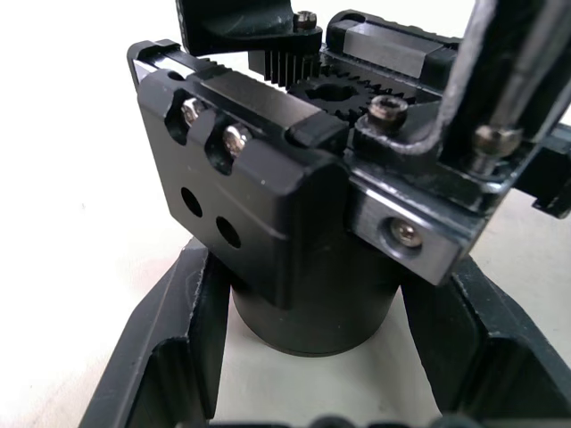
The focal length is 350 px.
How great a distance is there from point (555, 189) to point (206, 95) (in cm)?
5.5

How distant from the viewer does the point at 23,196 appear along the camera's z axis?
12.6cm

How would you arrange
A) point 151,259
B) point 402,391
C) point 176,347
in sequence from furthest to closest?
point 151,259 → point 402,391 → point 176,347

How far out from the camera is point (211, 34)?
66 mm

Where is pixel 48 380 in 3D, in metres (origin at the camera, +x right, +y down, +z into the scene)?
(-0.057, 0.041, 0.084)

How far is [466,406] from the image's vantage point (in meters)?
0.064

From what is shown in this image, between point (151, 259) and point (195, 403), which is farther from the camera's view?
point (151, 259)

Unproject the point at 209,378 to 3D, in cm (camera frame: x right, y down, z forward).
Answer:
(-1.4, 3.1, 6.5)

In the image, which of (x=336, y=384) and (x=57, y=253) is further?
(x=57, y=253)

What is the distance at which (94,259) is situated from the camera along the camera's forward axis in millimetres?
108

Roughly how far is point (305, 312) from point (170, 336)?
26 mm

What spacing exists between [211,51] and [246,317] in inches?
2.38

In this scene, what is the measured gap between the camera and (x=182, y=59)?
0.062 m

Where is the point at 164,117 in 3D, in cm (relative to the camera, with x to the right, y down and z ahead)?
(-1.8, -1.5, 5.4)

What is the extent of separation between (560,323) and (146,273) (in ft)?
0.392

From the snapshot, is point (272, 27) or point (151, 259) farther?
point (151, 259)

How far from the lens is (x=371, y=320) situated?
79 mm

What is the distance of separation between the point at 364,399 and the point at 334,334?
0.069 feet

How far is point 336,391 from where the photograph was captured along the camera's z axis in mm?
84

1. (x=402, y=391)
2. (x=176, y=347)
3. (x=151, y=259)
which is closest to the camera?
(x=176, y=347)

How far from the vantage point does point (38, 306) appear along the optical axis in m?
0.097

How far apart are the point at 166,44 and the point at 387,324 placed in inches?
3.36

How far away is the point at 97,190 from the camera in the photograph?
129mm
